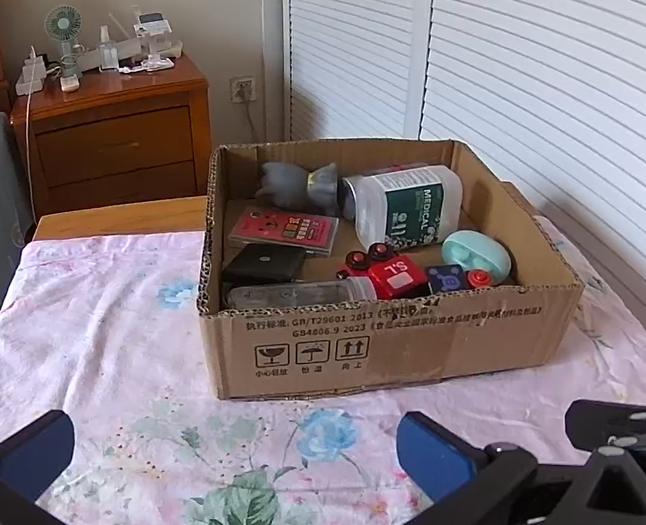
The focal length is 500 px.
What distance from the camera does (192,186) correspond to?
1.253 meters

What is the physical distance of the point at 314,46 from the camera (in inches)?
51.16

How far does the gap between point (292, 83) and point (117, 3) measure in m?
0.596

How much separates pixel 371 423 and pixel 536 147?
0.509 m

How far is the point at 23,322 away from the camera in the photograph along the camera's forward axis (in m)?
0.351

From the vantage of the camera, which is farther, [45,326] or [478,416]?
[45,326]

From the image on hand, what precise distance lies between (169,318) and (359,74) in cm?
90.6

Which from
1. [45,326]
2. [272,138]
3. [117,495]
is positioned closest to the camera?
[117,495]

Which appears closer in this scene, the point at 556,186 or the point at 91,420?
the point at 91,420

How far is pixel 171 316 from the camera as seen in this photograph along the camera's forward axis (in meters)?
0.372

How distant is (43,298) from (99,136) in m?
0.808

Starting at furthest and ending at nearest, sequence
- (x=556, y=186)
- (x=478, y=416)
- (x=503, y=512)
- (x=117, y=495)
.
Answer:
1. (x=556, y=186)
2. (x=478, y=416)
3. (x=117, y=495)
4. (x=503, y=512)

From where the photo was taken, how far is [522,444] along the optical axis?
294mm

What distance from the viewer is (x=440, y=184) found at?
40.5 cm

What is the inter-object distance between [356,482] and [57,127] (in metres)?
1.051

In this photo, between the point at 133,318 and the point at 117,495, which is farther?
the point at 133,318

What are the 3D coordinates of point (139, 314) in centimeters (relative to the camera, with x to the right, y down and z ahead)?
(-14.4, 4.0, 37.2)

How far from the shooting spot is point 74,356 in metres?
0.329

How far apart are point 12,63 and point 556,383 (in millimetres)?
1464

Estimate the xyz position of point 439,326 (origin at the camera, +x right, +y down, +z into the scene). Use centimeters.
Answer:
(7.2, 3.8, 29.7)

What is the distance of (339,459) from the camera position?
11.11 inches

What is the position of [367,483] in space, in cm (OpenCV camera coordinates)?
(3.0, 12.7, 27.0)

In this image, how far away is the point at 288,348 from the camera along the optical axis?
28.6cm
